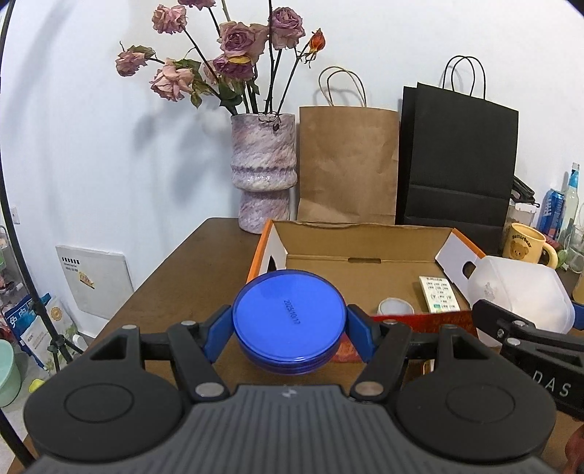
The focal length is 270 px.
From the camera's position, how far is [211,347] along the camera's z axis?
10.5 centimetres

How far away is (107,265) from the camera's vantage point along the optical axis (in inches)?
31.09

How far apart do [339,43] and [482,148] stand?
36.6 centimetres

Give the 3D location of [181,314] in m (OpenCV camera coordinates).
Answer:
(-0.141, 0.092, 0.322)

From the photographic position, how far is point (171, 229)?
70.6 centimetres

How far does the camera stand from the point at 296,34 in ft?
1.053

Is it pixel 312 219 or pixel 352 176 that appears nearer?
pixel 352 176

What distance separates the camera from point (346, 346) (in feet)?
0.807

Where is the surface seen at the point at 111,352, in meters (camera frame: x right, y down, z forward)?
(-0.062, 0.038, 0.074)

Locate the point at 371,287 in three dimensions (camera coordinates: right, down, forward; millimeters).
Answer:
(119, 65, 388)

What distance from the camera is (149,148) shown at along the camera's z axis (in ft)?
2.008

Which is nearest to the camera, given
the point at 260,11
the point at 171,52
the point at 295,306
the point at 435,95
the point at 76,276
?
the point at 295,306

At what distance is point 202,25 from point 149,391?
70.3 cm

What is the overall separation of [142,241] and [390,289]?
0.694 metres

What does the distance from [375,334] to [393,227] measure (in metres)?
0.356

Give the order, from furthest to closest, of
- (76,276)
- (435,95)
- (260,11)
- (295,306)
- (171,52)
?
(76,276) → (171,52) → (260,11) → (435,95) → (295,306)

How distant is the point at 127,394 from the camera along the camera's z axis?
0.050 m

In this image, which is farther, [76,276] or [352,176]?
[76,276]

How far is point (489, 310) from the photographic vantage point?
12.5 cm

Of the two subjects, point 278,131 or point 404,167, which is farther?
point 404,167

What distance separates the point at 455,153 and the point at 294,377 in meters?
0.474

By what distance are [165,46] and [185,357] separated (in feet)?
2.366

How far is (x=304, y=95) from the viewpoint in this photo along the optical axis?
1.721ft
